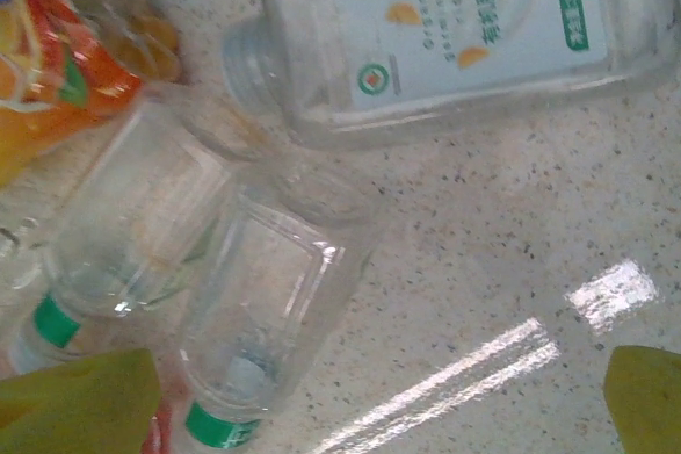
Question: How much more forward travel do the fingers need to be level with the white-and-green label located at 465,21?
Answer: The white-and-green label located at 465,21: 9.7 centimeters.

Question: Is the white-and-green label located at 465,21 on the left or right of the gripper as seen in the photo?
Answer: Right!

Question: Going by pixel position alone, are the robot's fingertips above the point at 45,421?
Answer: Yes.

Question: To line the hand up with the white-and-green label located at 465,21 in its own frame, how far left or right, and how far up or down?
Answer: It's 3.0 centimeters to the right and 5.9 centimeters up.

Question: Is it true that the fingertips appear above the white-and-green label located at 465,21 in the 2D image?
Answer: No.

